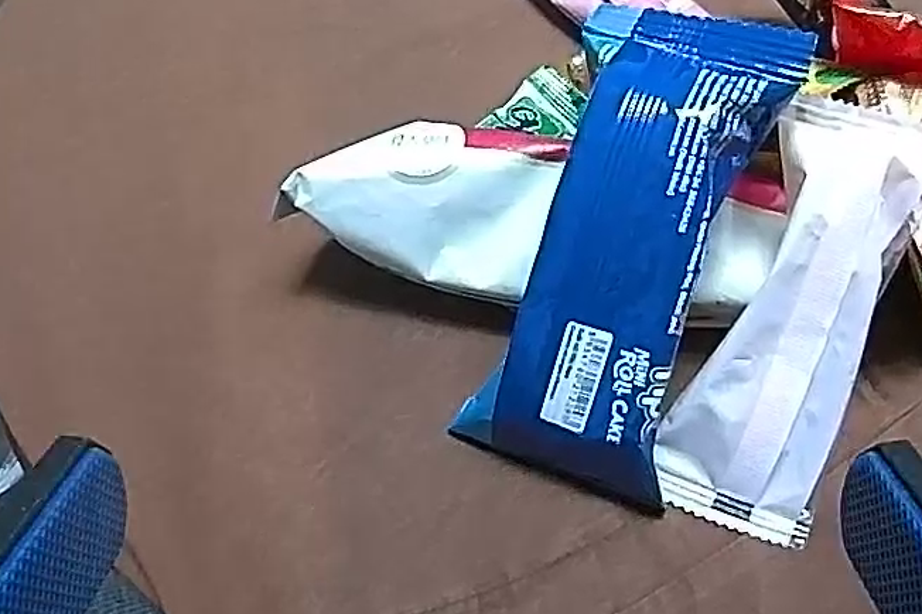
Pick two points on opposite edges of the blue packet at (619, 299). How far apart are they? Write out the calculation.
Physical size ≈ 12.8 cm
Edges: (555, 470), (725, 20)
Size in pixels = √((725 - 555)² + (470 - 20)²) = 481 px
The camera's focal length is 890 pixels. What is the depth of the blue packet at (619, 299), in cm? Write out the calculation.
Distance = focal length × physical size / size in pixels = 890 × 12.8 / 481 = 23.7 cm
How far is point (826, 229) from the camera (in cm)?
21.7
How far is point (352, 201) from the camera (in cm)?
25.1
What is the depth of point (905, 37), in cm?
24.5
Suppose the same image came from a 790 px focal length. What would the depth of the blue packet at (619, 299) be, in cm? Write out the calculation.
Distance = focal length × physical size / size in pixels = 790 × 12.8 / 481 = 21.0 cm
